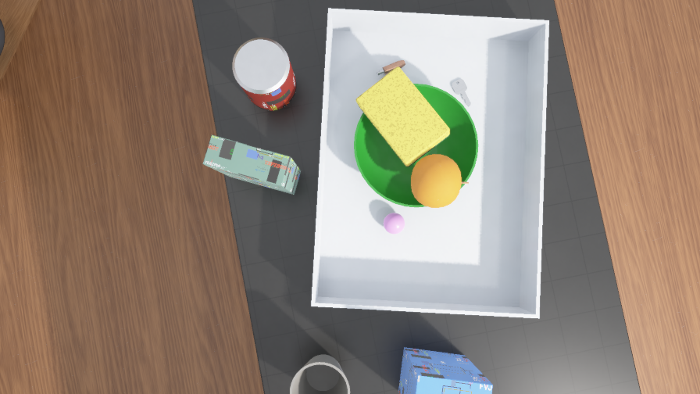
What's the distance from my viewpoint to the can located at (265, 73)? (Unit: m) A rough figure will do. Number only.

0.73

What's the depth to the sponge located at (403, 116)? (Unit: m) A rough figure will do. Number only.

0.75

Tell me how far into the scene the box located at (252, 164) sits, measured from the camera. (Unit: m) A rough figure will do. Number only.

0.67

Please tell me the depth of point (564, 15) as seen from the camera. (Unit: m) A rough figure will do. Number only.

1.61

